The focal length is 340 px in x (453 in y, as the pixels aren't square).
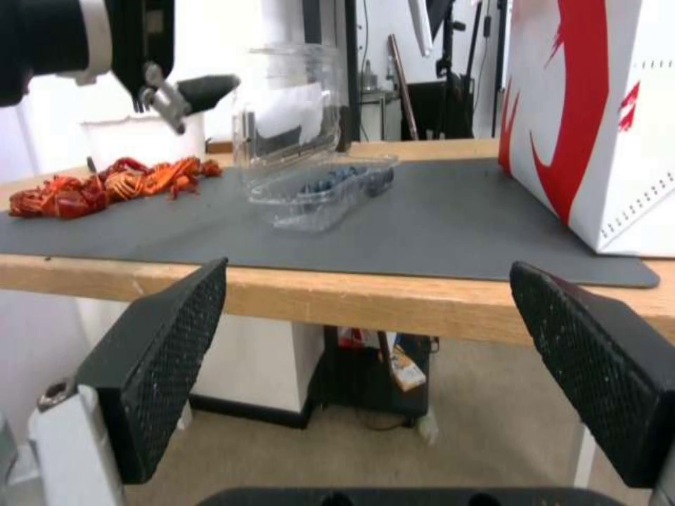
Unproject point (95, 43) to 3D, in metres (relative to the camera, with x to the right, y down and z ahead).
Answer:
(-0.142, -0.092, 0.195)

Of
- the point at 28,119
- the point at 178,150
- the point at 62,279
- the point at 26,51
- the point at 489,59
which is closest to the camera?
the point at 26,51

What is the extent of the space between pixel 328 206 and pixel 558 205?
0.679ft

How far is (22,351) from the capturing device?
111.4cm

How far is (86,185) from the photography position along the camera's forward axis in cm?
47.6

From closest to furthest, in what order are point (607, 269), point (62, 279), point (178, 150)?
point (607, 269) < point (62, 279) < point (178, 150)

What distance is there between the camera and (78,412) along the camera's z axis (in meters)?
0.06

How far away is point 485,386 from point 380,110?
122.7 cm

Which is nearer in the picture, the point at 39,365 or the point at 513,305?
the point at 513,305

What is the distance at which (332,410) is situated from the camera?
127.0 centimetres

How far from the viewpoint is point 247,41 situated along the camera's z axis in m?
0.88

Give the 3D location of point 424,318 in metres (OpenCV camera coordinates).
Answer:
(0.055, 0.032, 0.224)

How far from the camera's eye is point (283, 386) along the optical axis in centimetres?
119.4

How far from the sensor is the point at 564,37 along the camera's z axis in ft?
0.90

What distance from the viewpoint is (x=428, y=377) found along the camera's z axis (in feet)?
4.25

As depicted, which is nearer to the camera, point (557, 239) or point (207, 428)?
point (557, 239)

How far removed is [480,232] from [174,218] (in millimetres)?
344

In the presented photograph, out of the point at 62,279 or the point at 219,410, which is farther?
the point at 219,410

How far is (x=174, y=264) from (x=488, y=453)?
1.10 m

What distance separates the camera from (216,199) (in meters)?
0.48

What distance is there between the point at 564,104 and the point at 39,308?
1532 mm

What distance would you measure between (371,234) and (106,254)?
0.26 m

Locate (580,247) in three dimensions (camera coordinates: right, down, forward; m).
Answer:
(0.185, -0.004, 0.261)
